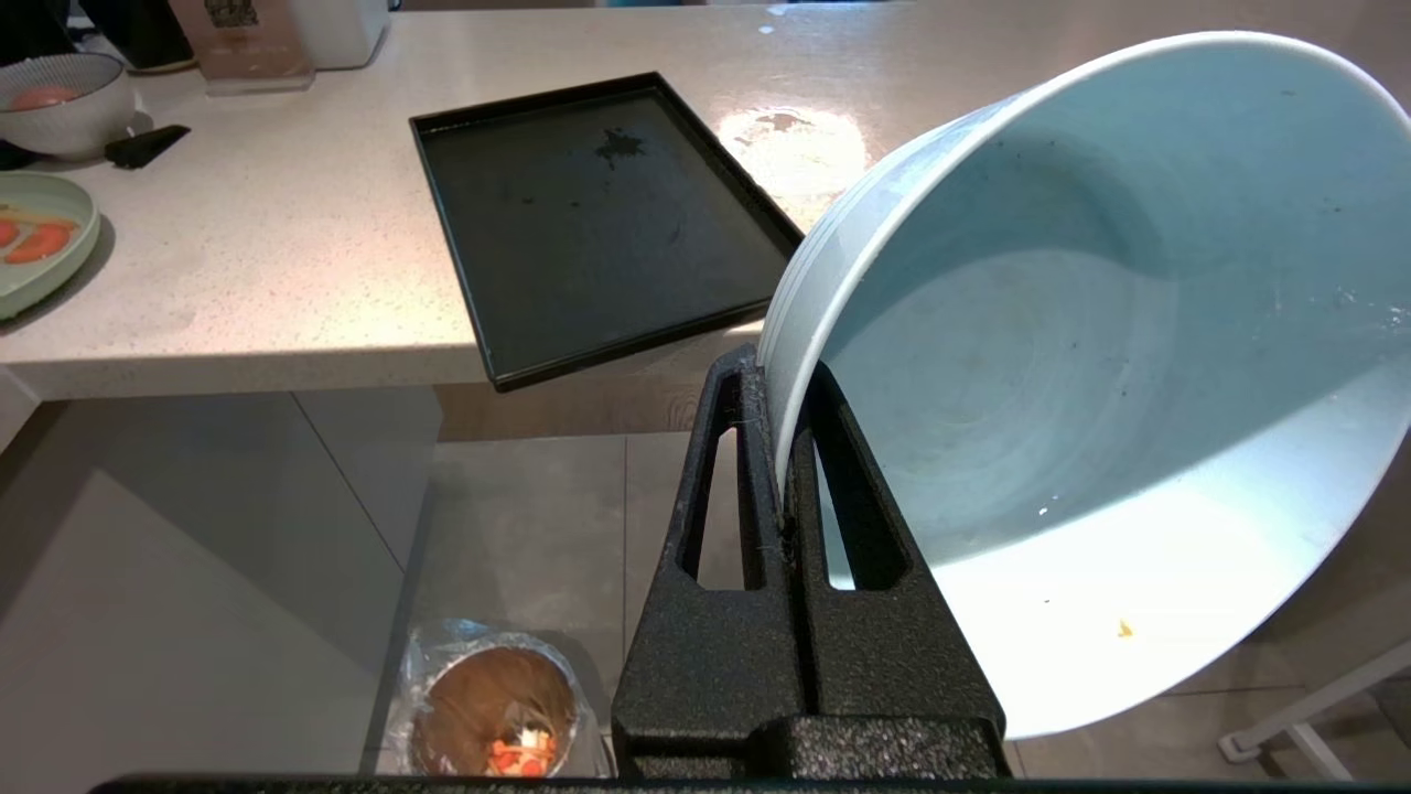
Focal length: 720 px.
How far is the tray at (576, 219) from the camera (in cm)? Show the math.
Actual size: about 24.5 cm
Edges: (452, 257), (744, 170)
Size in pixels = sqrt((744 - 452)^2 + (257 - 170)^2) = 305 px
Distance = focal length * actual size / size in pixels = 720 * 24.5 / 305 = 57.8 cm
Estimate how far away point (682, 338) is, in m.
0.473
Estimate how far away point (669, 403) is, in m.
1.561
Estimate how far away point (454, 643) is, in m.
0.891
